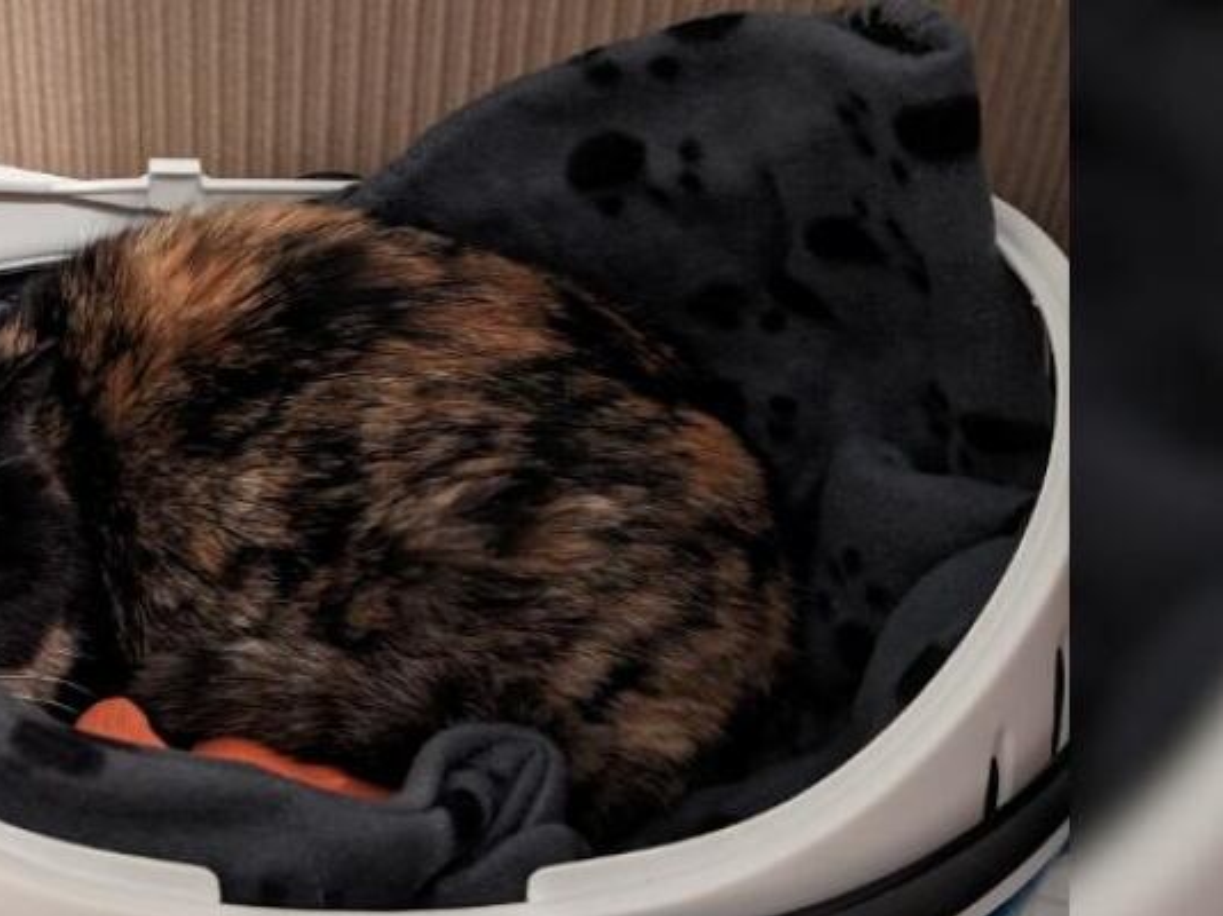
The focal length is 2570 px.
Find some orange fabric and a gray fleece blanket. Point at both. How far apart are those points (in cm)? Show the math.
Orange fabric: at (223, 749), depth ≈ 78.9 cm
Gray fleece blanket: at (156, 793), depth ≈ 71.3 cm
Gap in the image plane ≈ 1.6 cm
Depth gap = 78.9 - 71.3 = 7.6 cm
Distance = √(gap in the image plane² + depth gap²) = √(1.6² + 7.6²) = 7.8 cm
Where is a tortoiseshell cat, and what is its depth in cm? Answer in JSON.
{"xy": [289, 498], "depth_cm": 78.9}
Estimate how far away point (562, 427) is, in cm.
77.8
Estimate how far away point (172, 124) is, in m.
0.94
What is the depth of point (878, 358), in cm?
85.2
